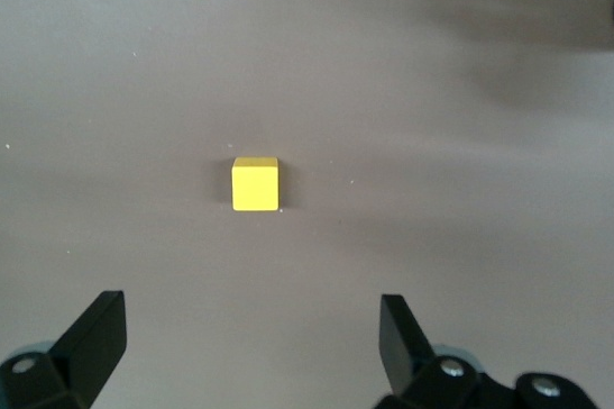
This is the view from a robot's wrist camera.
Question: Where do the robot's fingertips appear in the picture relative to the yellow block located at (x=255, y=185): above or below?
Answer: In the picture, the robot's fingertips are below the yellow block located at (x=255, y=185).

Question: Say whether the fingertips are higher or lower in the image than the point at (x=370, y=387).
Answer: In the image, the fingertips appear higher than the point at (x=370, y=387).

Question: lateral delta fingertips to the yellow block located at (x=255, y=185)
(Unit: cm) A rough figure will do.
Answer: Probably 2 cm left.

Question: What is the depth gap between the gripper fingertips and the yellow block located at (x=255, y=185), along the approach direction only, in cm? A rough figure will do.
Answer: Roughly 31 cm ahead of the tips.

